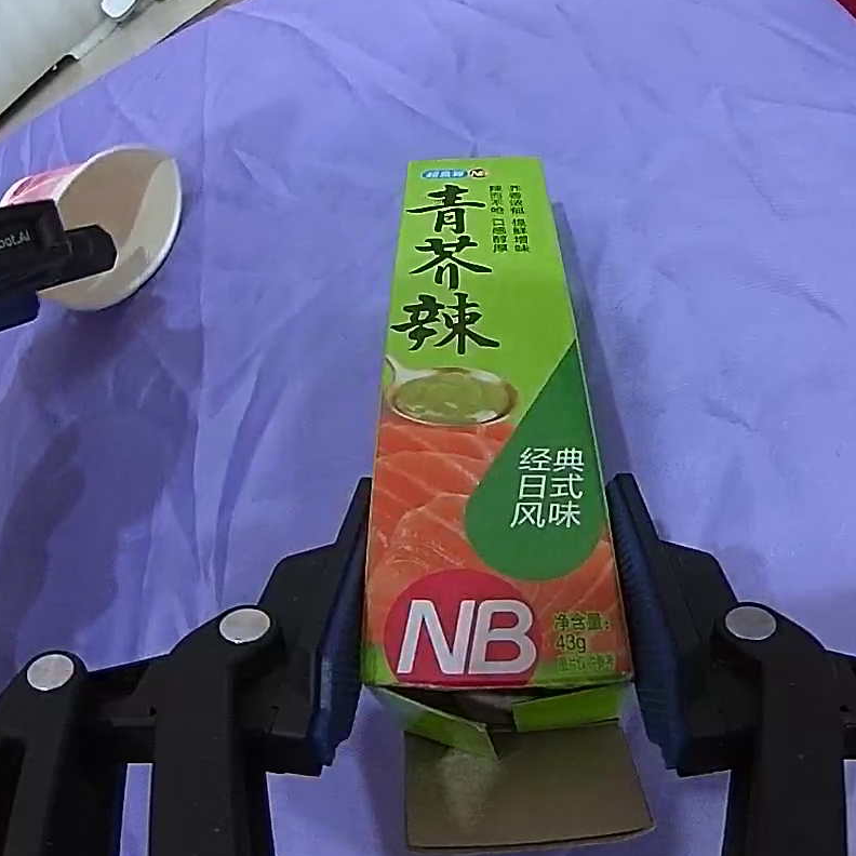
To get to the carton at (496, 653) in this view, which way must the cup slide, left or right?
right
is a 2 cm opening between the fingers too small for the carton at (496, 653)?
yes
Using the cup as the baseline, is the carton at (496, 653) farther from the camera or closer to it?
closer
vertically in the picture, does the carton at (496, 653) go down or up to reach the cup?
up
